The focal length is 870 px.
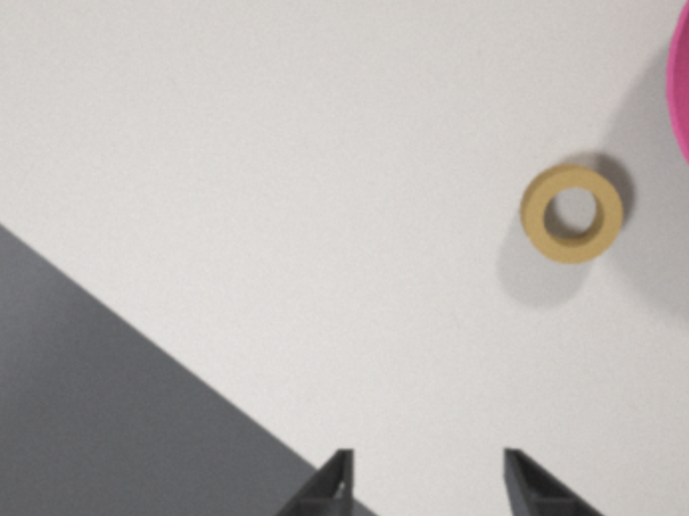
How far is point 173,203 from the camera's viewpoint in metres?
0.476

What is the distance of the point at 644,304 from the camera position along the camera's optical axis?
0.481m

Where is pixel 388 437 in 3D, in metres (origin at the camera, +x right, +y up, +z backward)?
(0.026, -0.106, -0.510)

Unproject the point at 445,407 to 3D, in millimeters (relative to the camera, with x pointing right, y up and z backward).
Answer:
(59, -87, -503)

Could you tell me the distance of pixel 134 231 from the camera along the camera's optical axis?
48.1cm

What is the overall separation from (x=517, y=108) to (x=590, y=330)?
0.438ft

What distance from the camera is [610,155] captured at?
459 mm

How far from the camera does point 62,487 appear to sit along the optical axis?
1290mm

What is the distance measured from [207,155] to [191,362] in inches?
4.75

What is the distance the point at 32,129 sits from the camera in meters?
0.468

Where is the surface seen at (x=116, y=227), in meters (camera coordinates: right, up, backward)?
(-0.126, 0.017, -0.481)

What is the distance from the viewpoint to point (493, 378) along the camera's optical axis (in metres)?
0.497

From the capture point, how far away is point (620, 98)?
1.479 feet

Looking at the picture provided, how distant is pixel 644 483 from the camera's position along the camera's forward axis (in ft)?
1.678
